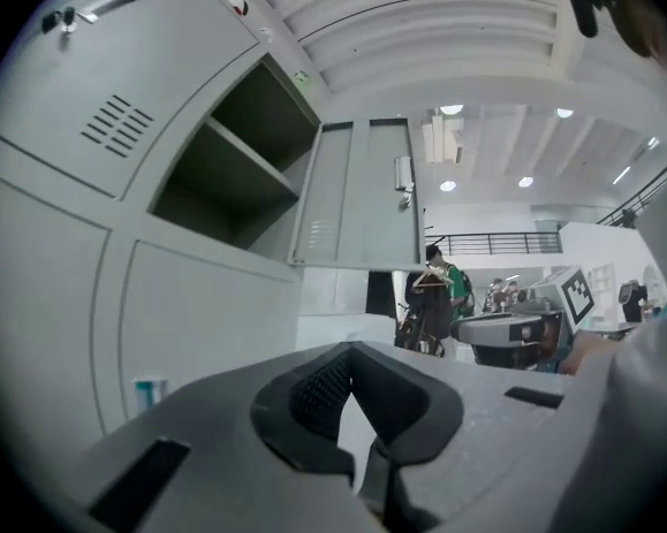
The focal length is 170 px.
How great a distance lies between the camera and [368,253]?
31.5cm

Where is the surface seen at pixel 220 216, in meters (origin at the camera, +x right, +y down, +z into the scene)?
(-0.396, -0.167, 0.542)

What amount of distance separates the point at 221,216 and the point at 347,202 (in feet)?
1.537

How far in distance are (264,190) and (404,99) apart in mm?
1236

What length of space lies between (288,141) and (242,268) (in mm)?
456

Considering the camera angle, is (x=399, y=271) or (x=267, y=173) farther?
(x=267, y=173)

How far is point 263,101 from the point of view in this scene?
337mm

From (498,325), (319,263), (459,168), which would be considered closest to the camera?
(498,325)

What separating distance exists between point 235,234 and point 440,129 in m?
5.174

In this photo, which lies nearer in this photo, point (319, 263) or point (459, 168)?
point (319, 263)

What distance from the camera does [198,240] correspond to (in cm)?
19.2

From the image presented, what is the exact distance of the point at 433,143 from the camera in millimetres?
3573

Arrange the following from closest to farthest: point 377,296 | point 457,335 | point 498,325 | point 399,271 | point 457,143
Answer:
point 498,325 → point 457,335 → point 399,271 → point 377,296 → point 457,143

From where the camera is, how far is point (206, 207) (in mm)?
494

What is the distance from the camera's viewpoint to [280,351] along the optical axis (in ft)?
1.028

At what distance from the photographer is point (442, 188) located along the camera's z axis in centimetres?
490.4

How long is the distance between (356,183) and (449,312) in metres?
1.099

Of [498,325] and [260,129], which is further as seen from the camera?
[260,129]

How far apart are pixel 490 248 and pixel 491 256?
296 mm

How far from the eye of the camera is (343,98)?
1.001 m

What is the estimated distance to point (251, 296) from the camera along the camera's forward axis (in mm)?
265

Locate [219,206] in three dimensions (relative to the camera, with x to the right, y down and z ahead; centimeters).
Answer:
(-38.1, -19.3, 50.8)

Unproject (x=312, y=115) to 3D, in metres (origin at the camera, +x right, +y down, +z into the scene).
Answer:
(-0.067, -0.424, 0.393)
